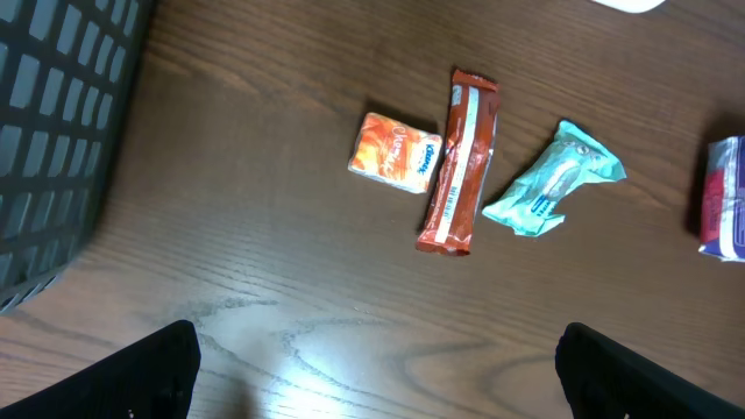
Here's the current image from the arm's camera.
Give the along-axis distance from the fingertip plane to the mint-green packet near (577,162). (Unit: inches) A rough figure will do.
~10 inches
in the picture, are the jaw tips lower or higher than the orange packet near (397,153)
Lower
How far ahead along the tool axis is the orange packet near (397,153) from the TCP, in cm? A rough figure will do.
~25 centimetres
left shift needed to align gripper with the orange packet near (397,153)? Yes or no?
No
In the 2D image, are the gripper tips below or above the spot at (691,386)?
Above
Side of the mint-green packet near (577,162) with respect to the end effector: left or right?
Right
